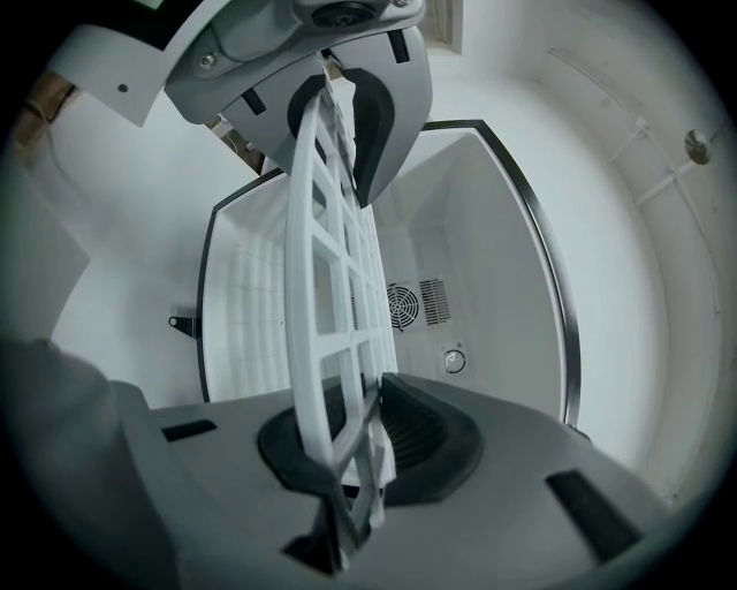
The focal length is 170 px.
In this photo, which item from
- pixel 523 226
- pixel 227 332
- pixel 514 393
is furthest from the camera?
pixel 227 332

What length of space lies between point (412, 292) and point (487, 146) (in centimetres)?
27.0

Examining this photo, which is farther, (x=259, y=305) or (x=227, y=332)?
(x=259, y=305)

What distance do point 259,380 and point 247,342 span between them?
0.075 m

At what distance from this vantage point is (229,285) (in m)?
0.245

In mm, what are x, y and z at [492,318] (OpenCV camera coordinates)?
(176, 41, 225)

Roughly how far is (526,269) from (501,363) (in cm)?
14.1

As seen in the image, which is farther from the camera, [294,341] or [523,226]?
[523,226]

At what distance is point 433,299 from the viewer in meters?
0.337

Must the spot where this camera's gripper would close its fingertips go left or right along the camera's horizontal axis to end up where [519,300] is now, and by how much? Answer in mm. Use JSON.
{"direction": "right", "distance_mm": 170}

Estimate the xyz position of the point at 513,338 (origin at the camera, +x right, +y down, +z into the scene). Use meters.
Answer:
(0.172, 0.058, 0.176)

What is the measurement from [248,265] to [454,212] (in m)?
0.391

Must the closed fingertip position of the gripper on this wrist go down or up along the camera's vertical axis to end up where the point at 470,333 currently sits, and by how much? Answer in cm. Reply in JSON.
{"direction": "down", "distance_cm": 3.0}

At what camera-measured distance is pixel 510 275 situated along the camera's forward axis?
0.559ft

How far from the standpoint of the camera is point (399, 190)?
26.3cm

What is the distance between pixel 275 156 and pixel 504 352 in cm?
30.3

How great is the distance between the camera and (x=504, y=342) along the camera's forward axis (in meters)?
0.194

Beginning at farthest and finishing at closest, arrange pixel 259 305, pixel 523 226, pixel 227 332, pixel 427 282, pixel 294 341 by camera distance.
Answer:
pixel 427 282 > pixel 259 305 > pixel 227 332 > pixel 523 226 > pixel 294 341

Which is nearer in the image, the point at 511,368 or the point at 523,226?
the point at 523,226

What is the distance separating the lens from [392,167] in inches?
3.27

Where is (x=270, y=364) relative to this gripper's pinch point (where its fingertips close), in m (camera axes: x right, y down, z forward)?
(-0.190, 0.090, 0.186)

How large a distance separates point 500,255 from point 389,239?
23.8 centimetres

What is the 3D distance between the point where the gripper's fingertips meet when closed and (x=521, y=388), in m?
0.198

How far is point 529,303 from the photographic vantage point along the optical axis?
0.470 ft

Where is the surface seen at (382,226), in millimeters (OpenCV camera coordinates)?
(23, -140, 366)

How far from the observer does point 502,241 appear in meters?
0.174

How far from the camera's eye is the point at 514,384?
168mm
